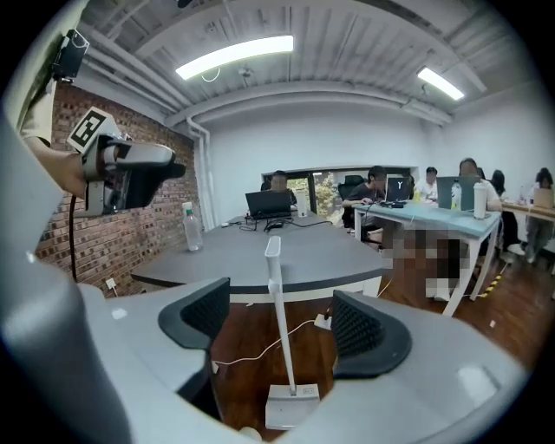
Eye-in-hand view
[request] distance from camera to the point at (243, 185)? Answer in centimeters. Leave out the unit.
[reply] 234.2
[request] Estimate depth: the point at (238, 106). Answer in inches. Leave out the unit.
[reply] 63.0
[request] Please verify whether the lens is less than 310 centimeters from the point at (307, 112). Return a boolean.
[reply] True
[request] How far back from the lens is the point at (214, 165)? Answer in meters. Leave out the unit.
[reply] 2.261
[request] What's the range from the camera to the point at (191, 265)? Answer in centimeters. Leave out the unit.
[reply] 34.6
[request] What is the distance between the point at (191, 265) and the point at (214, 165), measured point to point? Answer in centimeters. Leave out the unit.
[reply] 244.4
